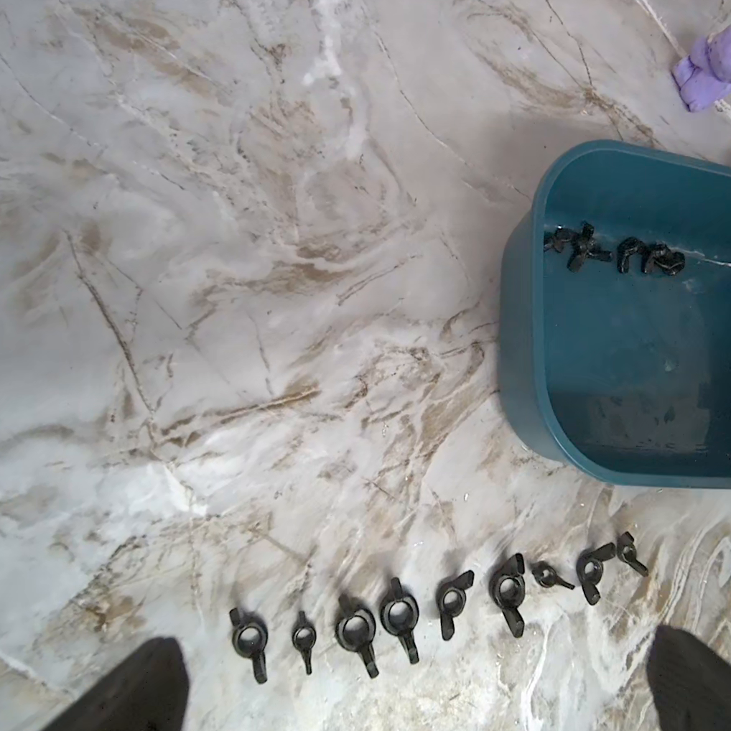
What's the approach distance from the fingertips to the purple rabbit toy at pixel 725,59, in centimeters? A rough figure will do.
About 30 cm.
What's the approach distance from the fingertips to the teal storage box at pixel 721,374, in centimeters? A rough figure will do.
About 23 cm.
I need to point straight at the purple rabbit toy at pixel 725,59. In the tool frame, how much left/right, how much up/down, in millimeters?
Go 198 mm to the right and 122 mm up.
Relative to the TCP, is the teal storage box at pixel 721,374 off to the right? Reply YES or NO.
YES.
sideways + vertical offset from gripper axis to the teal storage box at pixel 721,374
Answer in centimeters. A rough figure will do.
The sideways and vertical offset from the gripper's axis to the teal storage box at pixel 721,374 is 21 cm to the right and 5 cm down.
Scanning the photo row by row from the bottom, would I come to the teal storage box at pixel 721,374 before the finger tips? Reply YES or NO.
NO.
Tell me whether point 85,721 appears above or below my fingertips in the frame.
In the frame, point 85,721 is below the fingertips.
